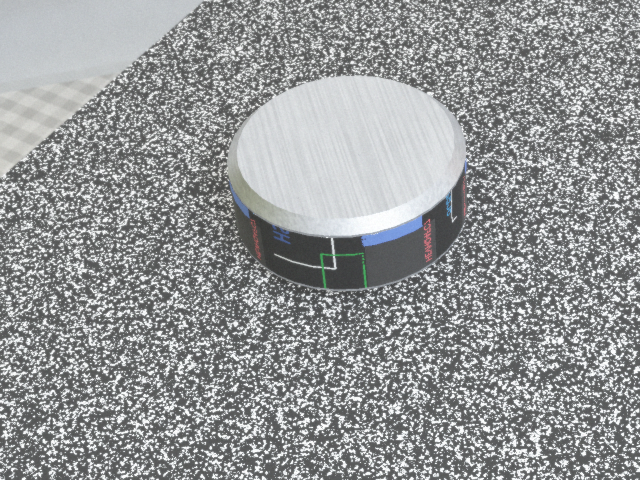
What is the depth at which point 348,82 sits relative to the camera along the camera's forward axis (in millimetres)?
524

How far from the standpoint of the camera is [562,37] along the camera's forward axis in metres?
0.589

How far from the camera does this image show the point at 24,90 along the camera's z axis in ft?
5.729

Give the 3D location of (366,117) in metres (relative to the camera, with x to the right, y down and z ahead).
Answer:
(0.017, -0.044, 0.509)

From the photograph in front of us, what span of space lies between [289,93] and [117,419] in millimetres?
138

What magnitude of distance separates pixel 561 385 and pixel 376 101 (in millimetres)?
126

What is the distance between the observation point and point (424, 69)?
0.582 meters

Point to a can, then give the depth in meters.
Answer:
(349, 183), 0.484 meters

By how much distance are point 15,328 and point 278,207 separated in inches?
4.09

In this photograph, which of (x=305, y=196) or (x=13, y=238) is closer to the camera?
(x=305, y=196)

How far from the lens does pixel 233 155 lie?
0.502m

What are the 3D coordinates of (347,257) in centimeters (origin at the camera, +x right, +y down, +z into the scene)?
(0.9, 0.6, 47.9)

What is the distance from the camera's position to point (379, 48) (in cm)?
59.5

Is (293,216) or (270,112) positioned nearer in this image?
(293,216)

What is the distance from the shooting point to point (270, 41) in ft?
1.985

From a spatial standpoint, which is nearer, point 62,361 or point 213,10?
point 62,361

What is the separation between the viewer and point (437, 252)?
0.495 metres

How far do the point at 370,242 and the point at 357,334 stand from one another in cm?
3.2
